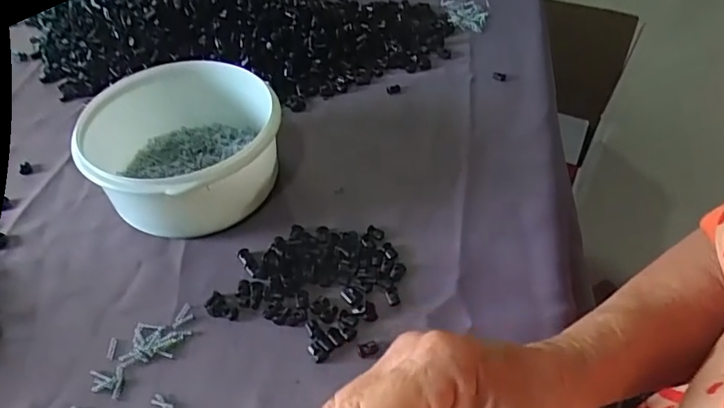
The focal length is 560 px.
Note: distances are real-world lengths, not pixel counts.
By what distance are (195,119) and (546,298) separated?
35.6 centimetres

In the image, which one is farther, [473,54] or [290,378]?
[473,54]

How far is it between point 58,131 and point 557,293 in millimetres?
487

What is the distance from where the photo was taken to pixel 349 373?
0.372 meters

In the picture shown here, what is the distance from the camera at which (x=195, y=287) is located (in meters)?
0.422

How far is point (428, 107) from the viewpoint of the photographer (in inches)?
22.04

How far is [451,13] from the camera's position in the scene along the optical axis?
68.4cm

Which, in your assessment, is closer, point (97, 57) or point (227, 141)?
point (227, 141)

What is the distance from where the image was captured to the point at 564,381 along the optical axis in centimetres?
23.1

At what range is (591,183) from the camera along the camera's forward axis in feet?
3.497

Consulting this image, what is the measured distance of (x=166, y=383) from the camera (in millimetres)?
370

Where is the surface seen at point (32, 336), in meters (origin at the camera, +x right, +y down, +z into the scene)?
(-0.236, 0.095, 0.399)

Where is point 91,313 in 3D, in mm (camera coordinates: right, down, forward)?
(-201, 81, 413)

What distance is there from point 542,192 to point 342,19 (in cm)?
31.4

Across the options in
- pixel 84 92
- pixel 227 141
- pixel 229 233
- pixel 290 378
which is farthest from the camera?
pixel 84 92

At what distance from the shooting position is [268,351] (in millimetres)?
386

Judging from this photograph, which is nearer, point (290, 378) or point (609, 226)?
point (290, 378)

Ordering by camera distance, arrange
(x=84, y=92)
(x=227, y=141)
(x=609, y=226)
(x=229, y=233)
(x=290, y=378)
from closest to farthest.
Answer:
(x=290, y=378) → (x=229, y=233) → (x=227, y=141) → (x=84, y=92) → (x=609, y=226)

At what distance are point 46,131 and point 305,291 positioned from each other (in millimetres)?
343

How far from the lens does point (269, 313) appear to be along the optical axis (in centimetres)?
40.5

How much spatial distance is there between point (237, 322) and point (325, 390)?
85mm

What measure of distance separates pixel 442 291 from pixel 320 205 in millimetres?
136

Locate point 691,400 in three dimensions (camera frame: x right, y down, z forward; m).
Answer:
(0.145, 0.087, 0.245)
